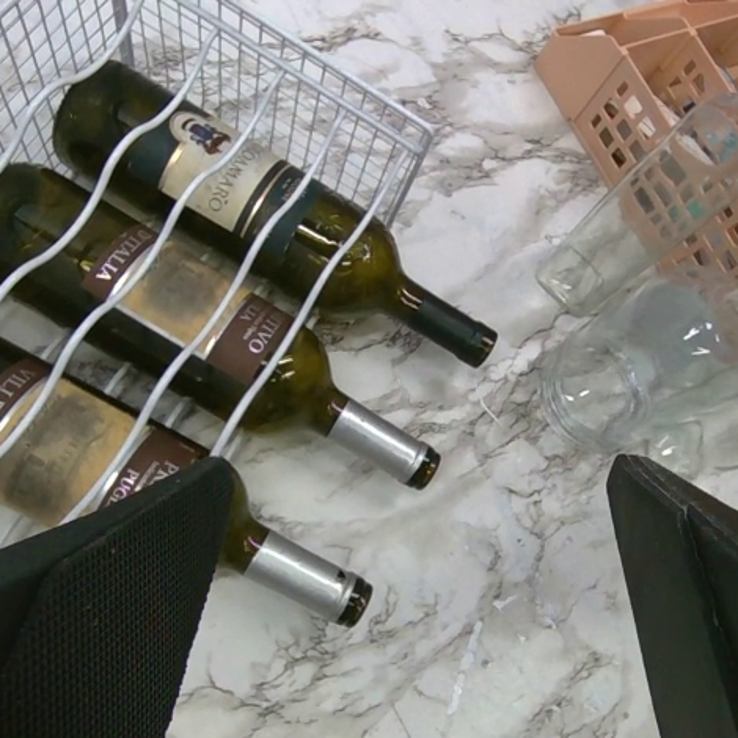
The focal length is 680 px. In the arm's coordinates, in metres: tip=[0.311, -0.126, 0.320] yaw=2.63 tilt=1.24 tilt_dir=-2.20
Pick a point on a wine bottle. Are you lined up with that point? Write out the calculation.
Wine bottle: at (13, 220)
Going straight down, the gripper lands at: (296, 568)
Offset right in the image ≈ -0.162 m
Offset up in the image ≈ 0.170 m
Image right, in the arm's axes = (cos(yaw), sin(yaw)) = (cos(2.63), sin(2.63)) = (-0.872, 0.490)
Image up, in the arm's axes = (-sin(yaw), cos(yaw)) = (-0.490, -0.872)
Move = offset right * image right + offset up * image up = -0.162 * (-0.872, 0.490) + 0.170 * (-0.490, -0.872) = (0.058, -0.228) m
Target = tip + move = (0.311, -0.126) + (0.058, -0.228) = (0.369, -0.354) m
Distance to move = sqrt(0.058^2 + (-0.228)^2) = 0.235 m
Lined up (within 0.02 m)? 0.235 >= 0.02, so no
